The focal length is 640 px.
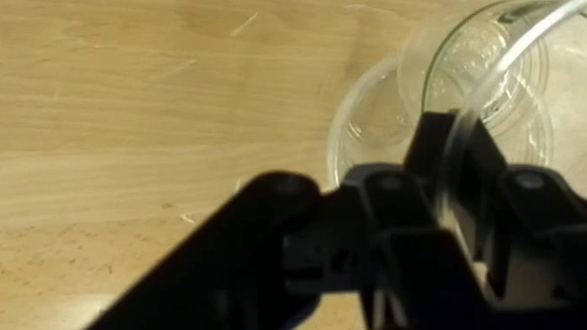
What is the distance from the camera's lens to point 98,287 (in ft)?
1.248

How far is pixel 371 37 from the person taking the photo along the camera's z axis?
1.150ft

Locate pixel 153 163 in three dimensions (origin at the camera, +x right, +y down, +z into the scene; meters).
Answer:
(-0.077, -0.001, 0.362)

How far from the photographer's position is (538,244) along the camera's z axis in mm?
103

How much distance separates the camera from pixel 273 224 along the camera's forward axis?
4.43 inches

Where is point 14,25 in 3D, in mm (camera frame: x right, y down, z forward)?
(-144, -72, 340)

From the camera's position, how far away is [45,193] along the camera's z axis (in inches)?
14.27

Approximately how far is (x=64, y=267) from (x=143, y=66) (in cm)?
12.4

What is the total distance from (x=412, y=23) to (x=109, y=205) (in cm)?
19.7

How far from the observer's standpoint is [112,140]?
0.357 meters

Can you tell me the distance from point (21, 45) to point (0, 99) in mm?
31

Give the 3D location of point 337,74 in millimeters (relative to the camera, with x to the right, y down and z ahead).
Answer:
(25, -51, 355)

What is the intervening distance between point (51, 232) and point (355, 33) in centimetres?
20.1

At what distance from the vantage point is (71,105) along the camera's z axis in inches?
13.84

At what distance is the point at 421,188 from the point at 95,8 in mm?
265

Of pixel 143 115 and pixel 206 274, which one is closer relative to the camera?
pixel 206 274

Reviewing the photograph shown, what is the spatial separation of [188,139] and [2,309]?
14.4 cm

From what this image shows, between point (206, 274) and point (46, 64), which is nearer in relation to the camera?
point (206, 274)

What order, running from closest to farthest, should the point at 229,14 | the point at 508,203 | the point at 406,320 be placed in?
the point at 406,320
the point at 508,203
the point at 229,14

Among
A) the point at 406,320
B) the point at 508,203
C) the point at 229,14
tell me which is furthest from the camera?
the point at 229,14

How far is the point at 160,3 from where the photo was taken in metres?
0.341

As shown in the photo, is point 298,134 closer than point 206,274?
No

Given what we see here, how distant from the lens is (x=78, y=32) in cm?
34.2
